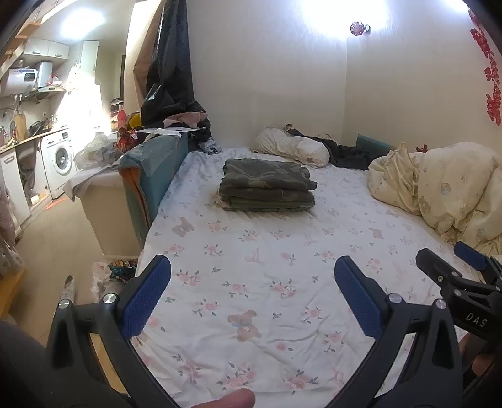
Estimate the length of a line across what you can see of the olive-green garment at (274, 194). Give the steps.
True span ~ 28.9 cm
Opposite edges: (219, 193), (313, 196)
Span in pixels = sqrt((313 - 219)**2 + (196 - 193)**2) = 94 px
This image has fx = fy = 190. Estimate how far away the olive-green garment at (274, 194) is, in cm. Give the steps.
Distance = focal length * true span / span in pixels = 190 * 28.9 / 94 = 58.4 cm
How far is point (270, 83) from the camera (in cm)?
144.0
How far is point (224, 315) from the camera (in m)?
0.29
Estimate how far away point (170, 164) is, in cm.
69.6
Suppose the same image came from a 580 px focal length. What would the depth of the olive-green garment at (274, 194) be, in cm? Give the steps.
Distance = focal length * true span / span in pixels = 580 * 28.9 / 94 = 178.3 cm
